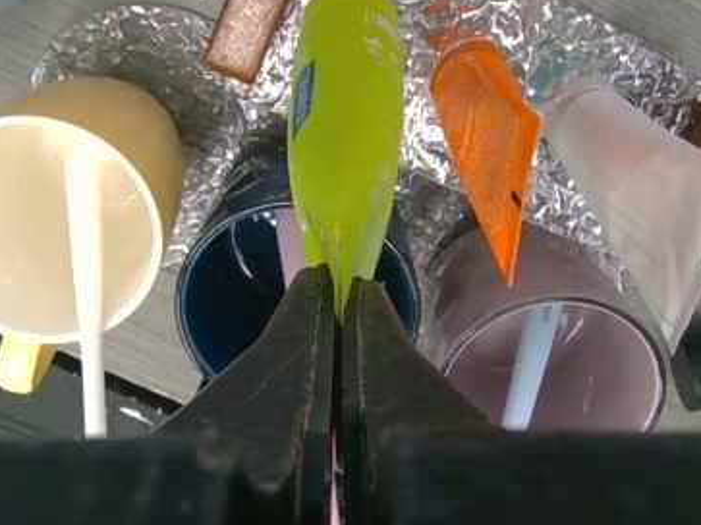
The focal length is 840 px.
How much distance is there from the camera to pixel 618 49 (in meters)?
0.34

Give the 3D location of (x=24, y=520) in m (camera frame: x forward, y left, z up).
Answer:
(0.033, 0.013, -0.010)

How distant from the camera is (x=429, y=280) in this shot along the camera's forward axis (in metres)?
0.38

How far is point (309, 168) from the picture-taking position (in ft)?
0.53

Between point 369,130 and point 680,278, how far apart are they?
10.1cm

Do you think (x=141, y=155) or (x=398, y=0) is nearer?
(x=141, y=155)

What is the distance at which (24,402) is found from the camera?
427 millimetres

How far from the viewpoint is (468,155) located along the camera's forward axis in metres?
0.25

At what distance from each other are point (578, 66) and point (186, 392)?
245 mm

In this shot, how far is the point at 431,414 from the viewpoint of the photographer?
8.5cm

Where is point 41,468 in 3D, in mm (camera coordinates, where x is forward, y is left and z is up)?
(34, 12, -8)

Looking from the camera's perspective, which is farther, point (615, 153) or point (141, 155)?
point (141, 155)

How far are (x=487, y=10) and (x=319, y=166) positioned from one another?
0.21 meters

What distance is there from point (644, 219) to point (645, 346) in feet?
0.32

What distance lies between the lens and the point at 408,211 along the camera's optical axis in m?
0.38

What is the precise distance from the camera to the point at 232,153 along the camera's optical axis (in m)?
0.37

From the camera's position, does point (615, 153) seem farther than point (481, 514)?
Yes

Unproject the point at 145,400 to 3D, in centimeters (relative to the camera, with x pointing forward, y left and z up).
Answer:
(43.0, 10.4, -6.9)

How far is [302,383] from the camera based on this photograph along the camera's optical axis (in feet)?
0.31

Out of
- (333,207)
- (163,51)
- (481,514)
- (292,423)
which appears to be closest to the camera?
(481,514)

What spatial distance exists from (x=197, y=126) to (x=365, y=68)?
19.8 cm

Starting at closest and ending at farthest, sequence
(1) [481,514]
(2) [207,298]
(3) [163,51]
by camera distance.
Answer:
1. (1) [481,514]
2. (2) [207,298]
3. (3) [163,51]

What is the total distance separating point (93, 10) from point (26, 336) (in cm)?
14.3
